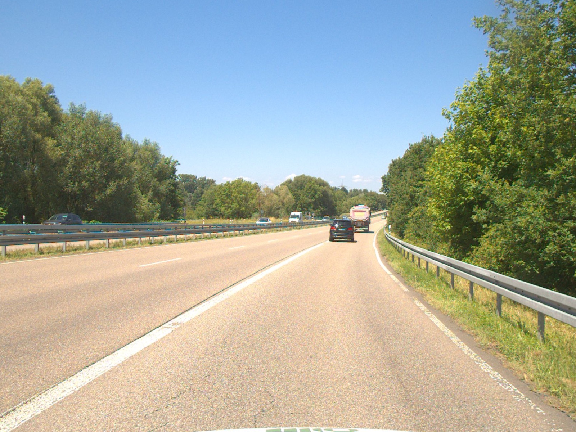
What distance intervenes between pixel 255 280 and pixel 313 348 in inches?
283

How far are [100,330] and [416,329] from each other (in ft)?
14.2

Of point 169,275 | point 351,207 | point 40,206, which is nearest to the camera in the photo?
point 169,275

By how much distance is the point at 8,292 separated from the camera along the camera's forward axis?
10562 mm

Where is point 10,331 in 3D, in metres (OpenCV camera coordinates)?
(-3.42, 1.36, 7.13)

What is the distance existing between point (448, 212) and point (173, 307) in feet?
40.1

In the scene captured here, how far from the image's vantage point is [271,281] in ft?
45.8

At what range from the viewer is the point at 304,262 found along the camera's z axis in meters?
20.8

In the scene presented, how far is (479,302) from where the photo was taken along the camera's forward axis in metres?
10.5

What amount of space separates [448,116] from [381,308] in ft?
35.5

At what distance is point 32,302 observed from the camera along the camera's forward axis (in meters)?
9.46

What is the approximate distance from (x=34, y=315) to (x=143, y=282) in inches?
177

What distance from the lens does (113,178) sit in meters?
63.3

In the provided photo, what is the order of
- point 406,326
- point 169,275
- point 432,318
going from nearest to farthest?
point 406,326
point 432,318
point 169,275

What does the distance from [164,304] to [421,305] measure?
4.66 metres

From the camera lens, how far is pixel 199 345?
6.68 metres

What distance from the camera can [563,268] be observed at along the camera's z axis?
1321 cm

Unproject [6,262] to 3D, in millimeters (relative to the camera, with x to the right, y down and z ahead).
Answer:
(-8114, 1278, 16684)

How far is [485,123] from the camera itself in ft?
59.8

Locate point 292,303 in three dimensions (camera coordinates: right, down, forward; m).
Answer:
(0.09, 1.49, 10.35)

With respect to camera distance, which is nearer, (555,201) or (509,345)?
(509,345)

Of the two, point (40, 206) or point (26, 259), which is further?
point (40, 206)

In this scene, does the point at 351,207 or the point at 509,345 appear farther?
the point at 351,207
